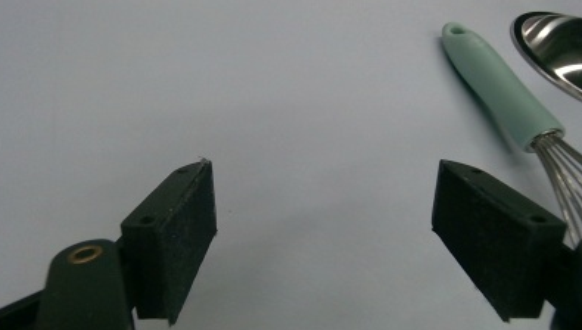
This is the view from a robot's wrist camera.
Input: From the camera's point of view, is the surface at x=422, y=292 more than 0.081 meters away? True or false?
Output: True.
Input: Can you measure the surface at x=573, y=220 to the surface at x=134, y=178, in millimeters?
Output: ~211 millimeters
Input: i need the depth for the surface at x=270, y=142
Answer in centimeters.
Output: 17 centimeters.
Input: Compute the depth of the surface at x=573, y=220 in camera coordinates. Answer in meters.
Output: It's 0.15 meters away.
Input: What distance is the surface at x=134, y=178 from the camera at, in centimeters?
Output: Looks like 15 centimeters.
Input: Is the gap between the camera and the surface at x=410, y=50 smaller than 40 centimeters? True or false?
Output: True.
